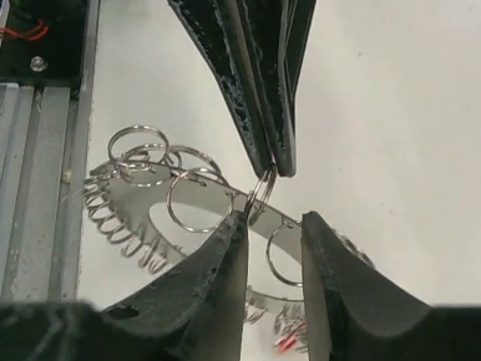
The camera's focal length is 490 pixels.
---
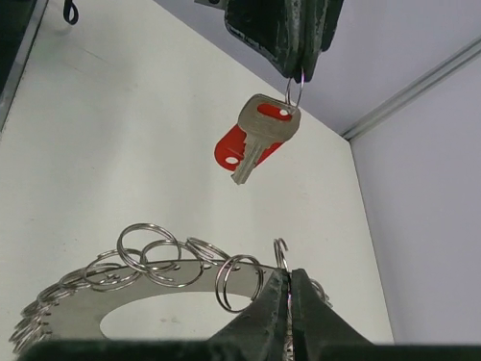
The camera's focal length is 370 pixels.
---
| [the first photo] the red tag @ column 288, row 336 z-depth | 34 centimeters |
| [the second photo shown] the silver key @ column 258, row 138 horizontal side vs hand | Left |
